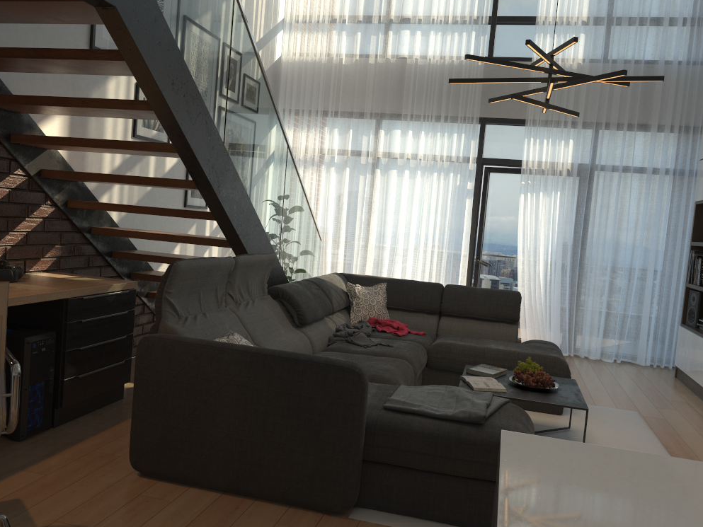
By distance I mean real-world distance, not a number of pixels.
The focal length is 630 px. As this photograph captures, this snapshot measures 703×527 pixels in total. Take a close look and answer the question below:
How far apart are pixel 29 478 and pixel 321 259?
4.69 metres

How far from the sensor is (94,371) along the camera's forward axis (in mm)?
3559

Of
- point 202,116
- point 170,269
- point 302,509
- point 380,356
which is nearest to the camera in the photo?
point 302,509

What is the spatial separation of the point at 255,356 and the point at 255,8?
5.00m

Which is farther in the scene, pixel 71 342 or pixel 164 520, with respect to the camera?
pixel 71 342

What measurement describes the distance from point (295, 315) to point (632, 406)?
2739mm

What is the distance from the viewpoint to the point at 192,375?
2.73m

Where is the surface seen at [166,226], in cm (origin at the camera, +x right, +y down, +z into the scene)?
(-156, -32, 530)

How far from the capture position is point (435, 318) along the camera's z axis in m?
5.25

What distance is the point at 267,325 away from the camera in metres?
3.76

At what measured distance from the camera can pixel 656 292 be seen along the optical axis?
6.38m

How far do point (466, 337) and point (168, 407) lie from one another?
2733 mm

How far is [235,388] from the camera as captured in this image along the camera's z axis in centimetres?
268

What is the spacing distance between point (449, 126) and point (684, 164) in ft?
7.90

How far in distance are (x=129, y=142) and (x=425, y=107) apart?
4264 millimetres

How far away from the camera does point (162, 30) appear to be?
112 inches

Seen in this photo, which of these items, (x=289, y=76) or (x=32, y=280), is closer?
(x=32, y=280)

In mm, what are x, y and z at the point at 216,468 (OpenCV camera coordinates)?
(-586, 889, 2725)

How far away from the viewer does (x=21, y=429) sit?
10.3 ft

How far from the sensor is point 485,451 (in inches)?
101

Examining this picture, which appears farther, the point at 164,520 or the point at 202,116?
the point at 202,116

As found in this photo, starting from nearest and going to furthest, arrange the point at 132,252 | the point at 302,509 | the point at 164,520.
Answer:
the point at 164,520, the point at 302,509, the point at 132,252

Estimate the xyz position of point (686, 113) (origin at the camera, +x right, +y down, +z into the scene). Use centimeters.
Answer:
(339, -152, 633)
